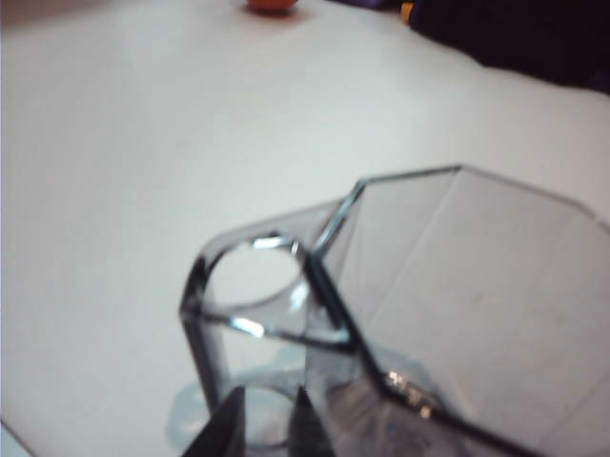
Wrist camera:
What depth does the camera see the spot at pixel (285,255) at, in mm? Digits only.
227
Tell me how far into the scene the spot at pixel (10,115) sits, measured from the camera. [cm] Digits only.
28.8
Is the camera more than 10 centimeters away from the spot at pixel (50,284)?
Yes
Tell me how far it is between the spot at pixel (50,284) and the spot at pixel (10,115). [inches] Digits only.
6.3
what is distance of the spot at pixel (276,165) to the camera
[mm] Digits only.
284
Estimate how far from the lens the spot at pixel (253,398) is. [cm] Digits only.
17.6
